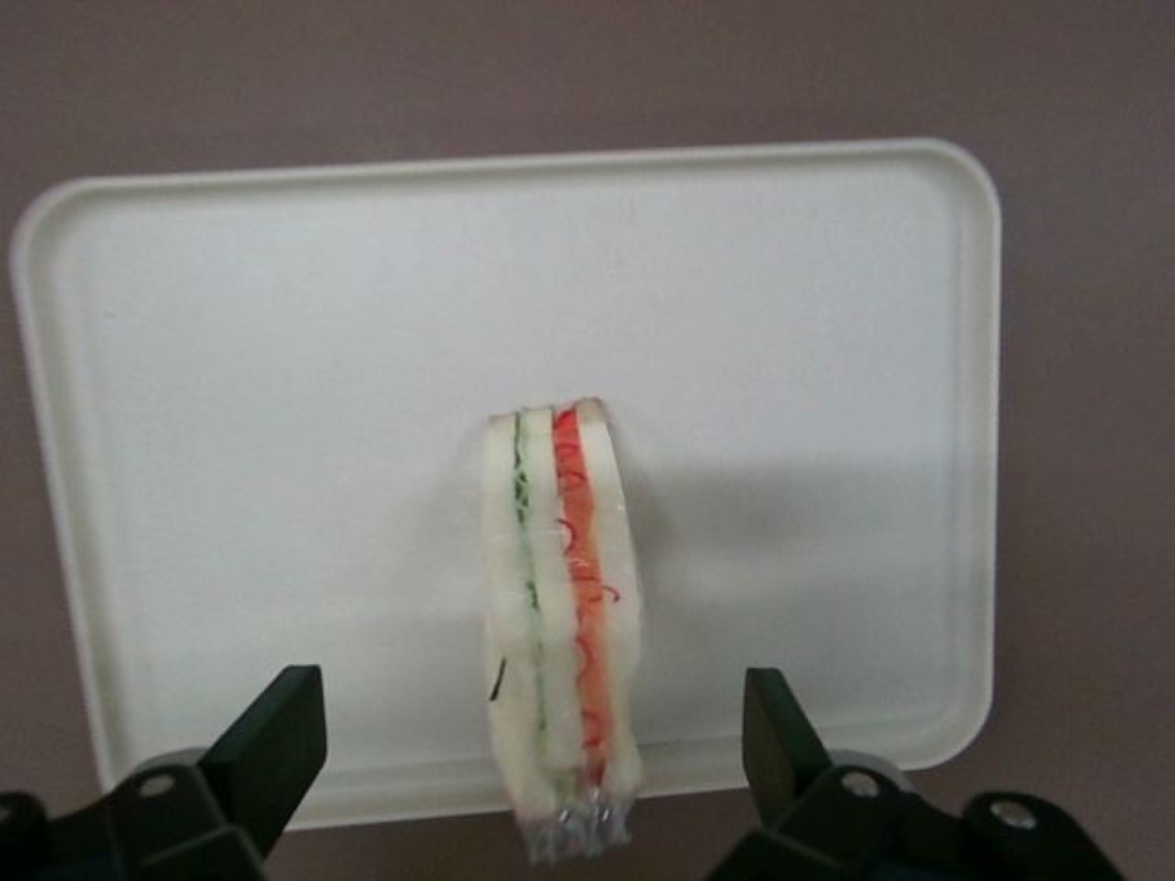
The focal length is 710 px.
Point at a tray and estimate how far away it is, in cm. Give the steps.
Position in the image: (276, 366)
Edges: (53, 511), (995, 464)
Size in pixels = √((995 - 53)² + (511 - 464)²) = 943 px
True size ≈ 39.0 cm
Distance = focal length × true size / size in pixels = 710 × 39.0 / 943 = 29.4 cm
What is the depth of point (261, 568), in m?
0.291
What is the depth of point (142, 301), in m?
0.274
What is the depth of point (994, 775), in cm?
32.6
